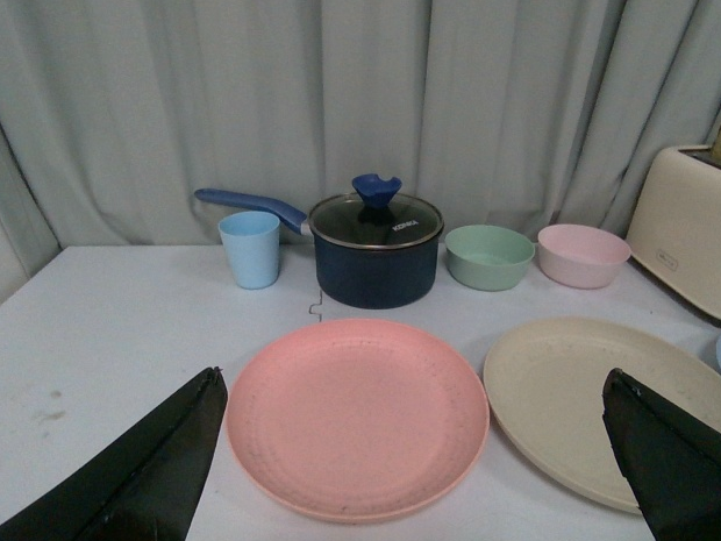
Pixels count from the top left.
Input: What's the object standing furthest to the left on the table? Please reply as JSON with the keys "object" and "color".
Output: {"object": "cup", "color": "light blue"}
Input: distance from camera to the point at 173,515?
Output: 8.0 centimeters
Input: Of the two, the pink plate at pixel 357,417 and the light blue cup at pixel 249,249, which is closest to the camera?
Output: the pink plate
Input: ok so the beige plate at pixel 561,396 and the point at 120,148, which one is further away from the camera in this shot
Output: the point at 120,148
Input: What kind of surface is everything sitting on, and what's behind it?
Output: Everything sits on a white tabletop with a pale grey curtain behind it.
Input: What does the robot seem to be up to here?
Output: Probably arranging or handling dishes
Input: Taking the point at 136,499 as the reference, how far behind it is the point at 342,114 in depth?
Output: 51.2 centimeters
